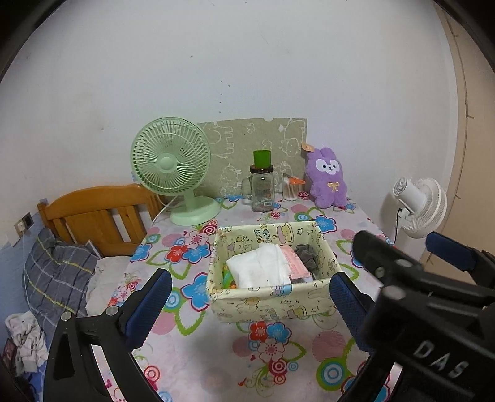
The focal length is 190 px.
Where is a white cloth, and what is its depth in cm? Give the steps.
Position in the image: (262, 267)
Edge pixels: (234, 281), (285, 259)
Span in the image = √((285 − 234)² + (281 − 259)²) = 56 px
Physical span ≈ 8.7 cm
Distance from the camera = focal length × physical span ÷ span in the image = 190 × 8.7 ÷ 56 = 29.5 cm
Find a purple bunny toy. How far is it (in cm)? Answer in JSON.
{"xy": [324, 169], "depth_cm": 58.0}
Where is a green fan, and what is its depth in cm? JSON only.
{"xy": [170, 155], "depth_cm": 40.5}
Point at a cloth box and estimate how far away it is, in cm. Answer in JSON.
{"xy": [267, 303], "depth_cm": 24.6}
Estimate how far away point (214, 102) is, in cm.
54.3
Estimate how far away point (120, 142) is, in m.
0.568
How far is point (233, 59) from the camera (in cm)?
46.5
